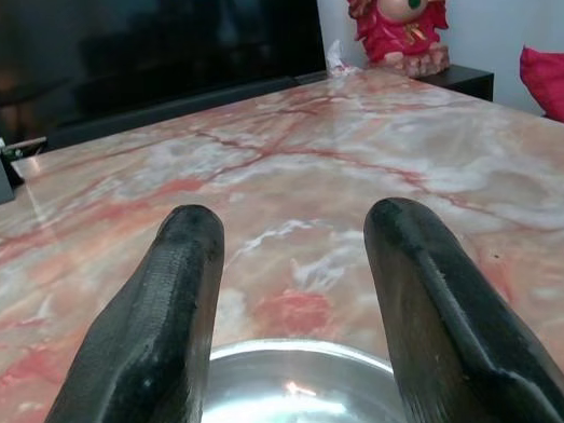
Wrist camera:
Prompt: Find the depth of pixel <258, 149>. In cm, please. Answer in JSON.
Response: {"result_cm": 58}

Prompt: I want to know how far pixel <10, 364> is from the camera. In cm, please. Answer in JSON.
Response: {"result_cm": 30}

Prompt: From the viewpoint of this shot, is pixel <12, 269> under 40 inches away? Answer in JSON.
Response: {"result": true}

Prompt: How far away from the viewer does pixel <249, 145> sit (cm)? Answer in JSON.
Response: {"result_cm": 60}

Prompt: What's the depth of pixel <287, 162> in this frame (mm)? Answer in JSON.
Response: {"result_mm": 518}

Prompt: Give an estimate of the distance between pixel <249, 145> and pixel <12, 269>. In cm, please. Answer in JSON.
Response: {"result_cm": 32}

